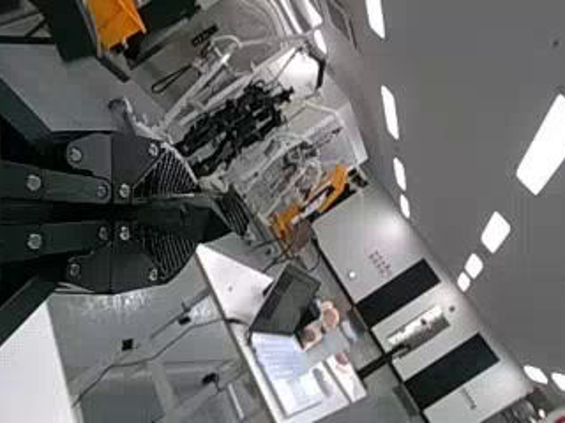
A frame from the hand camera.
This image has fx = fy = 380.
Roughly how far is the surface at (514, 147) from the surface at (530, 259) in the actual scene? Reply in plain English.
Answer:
It comes to 1.83 metres.
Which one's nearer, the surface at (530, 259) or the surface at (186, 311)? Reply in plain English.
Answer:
I'd say the surface at (186, 311).
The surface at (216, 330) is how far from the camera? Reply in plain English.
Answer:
That's 2.74 metres.
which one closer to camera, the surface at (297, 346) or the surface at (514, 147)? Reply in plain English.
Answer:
the surface at (297, 346)
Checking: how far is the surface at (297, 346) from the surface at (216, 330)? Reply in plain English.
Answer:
~1.45 metres
